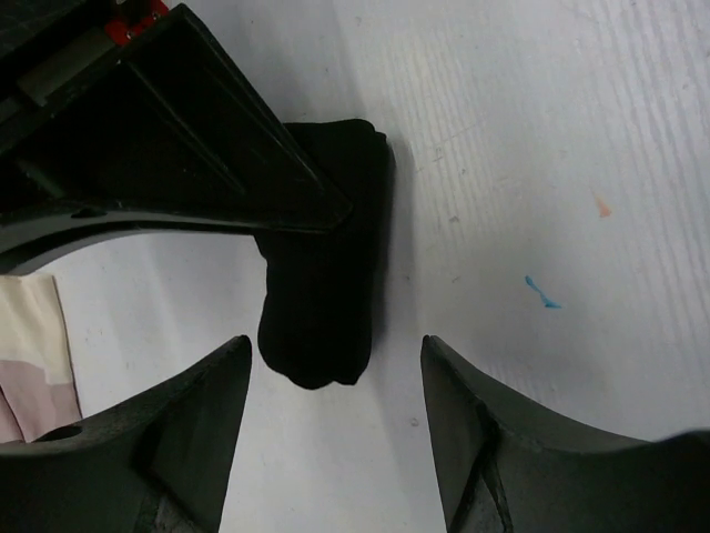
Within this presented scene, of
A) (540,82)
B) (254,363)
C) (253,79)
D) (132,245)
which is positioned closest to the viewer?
(540,82)

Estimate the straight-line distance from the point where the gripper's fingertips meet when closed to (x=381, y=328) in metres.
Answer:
0.048

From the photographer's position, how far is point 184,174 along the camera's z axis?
0.133m

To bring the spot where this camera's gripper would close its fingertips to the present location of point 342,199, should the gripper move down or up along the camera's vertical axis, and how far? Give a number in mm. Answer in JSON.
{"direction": "up", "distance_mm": 49}

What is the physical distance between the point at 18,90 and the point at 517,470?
14.7 centimetres

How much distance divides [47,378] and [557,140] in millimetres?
347

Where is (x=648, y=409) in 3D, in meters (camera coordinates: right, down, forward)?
(0.102, 0.050, 0.153)

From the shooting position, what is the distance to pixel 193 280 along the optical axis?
0.237 m

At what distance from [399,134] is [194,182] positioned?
0.276ft

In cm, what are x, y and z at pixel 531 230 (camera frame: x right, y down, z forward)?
(6.3, -1.5, 16.0)

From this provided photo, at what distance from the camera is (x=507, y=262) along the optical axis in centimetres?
16.6

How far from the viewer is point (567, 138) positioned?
0.151 metres

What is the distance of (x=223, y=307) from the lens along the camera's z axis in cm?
23.1

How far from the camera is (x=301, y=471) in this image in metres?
0.225

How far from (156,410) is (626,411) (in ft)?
0.511

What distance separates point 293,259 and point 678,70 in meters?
0.143

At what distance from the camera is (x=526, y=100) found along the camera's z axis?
6.08 inches

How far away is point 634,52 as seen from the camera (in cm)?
13.9

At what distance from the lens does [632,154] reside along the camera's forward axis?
5.64 inches

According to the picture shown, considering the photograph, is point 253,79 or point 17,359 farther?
point 17,359

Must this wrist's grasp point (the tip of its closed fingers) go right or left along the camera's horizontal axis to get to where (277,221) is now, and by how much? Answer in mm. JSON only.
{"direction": "left", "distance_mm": 20}

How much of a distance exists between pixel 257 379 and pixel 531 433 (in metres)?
0.181

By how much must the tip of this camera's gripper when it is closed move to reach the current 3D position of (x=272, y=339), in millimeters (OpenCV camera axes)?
(-28, 3, 24)

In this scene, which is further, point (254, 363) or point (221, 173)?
point (254, 363)

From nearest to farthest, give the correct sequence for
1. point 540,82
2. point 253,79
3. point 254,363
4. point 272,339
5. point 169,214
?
1. point 169,214
2. point 540,82
3. point 272,339
4. point 253,79
5. point 254,363

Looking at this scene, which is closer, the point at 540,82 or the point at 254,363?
the point at 540,82

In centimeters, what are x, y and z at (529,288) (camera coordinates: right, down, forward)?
(6.4, 0.7, 16.4)
